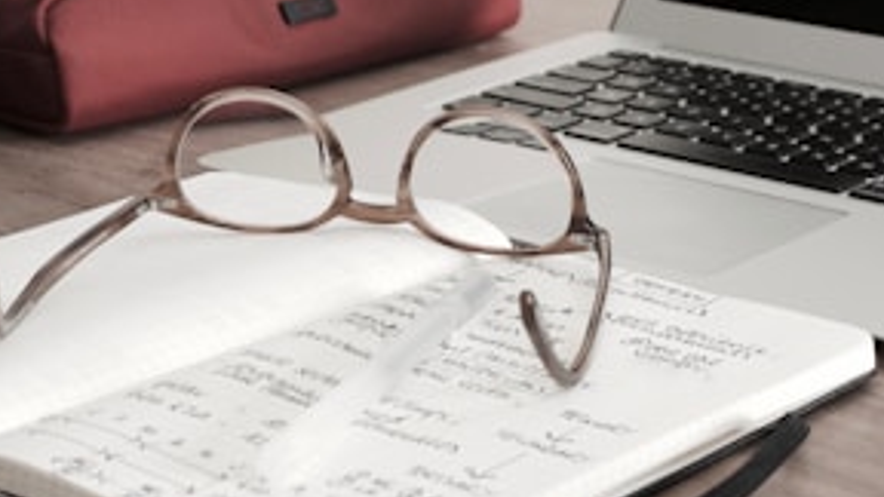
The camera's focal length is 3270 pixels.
> is the camera less than 34cm away from the notebook page near (418, 440)
Return a boolean.
false
> How far off is the eyeglasses near (339, 200) from the pencil case near (210, 10)?
around 21.0cm
> Is it the case that the pencil case near (210, 10) lies farther from the camera than the eyeglasses near (339, 200)? Return a boolean.
true
> Compute the depth of the keyboard key near (741, 161) in camera coordinates.
around 101.0cm
> How much is the distance from the keyboard key near (741, 161) to the notebook page near (418, 440)?
around 26.0cm
